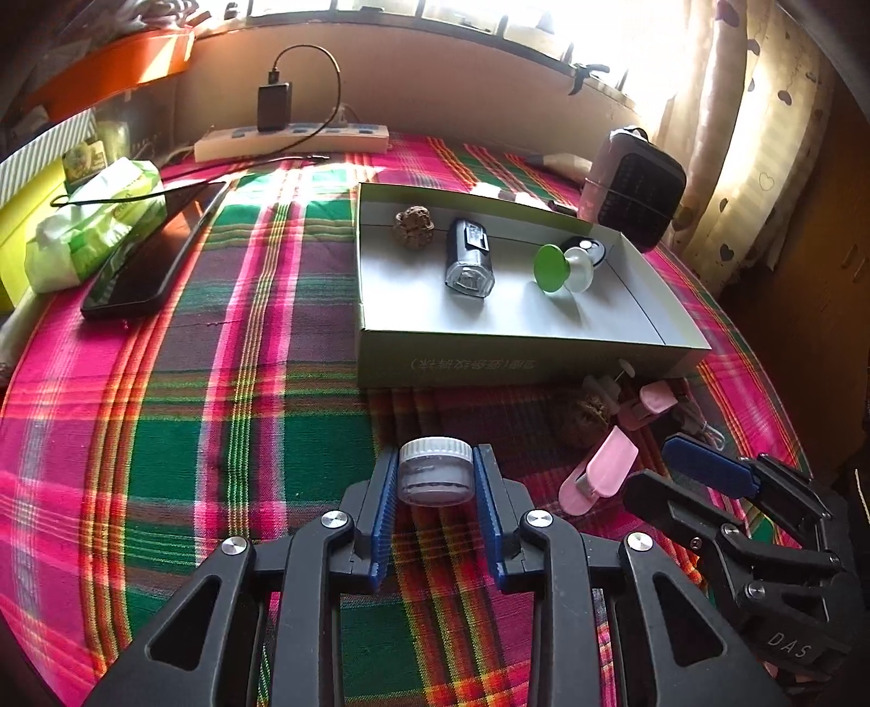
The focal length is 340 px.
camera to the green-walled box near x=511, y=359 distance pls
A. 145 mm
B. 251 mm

A. 145 mm

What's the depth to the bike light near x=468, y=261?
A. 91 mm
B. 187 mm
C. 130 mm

B. 187 mm

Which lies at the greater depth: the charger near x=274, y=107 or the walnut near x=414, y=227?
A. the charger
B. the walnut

A. the charger

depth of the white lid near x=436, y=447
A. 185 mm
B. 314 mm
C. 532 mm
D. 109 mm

D. 109 mm

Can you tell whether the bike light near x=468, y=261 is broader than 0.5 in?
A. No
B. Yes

B. Yes

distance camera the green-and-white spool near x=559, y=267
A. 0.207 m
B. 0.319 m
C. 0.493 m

A. 0.207 m

